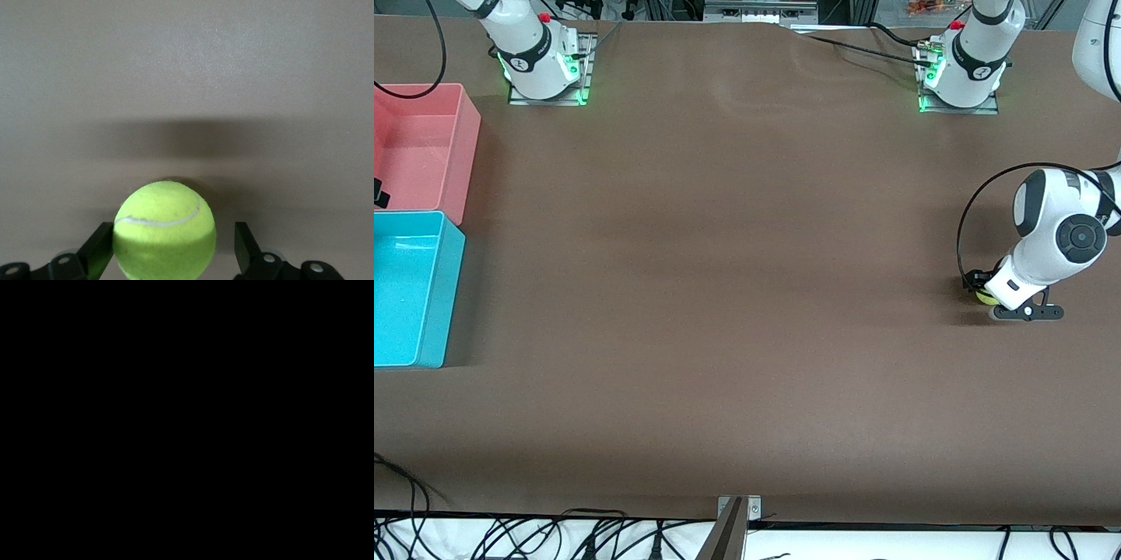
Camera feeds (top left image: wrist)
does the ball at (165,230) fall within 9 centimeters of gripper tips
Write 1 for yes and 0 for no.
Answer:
1
